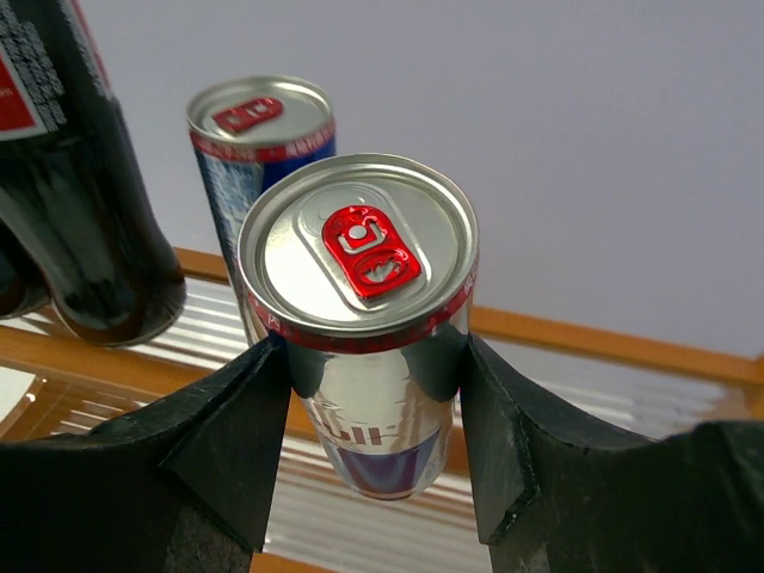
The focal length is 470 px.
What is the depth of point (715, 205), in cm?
36.3
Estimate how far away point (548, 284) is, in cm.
45.3
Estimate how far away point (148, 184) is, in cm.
49.7
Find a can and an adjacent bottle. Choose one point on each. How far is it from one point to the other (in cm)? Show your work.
Can: pixel (359, 245), depth ≈ 9.5 cm
Adjacent bottle: pixel (75, 205), depth ≈ 19.3 cm
Gap across the image ≈ 12.7 cm
Depth gap = 19.3 - 9.5 = 9.8 cm
Distance = sqrt(gap across the image^2 + depth gap^2) = sqrt(12.7^2 + 9.8^2) = 16.0 cm
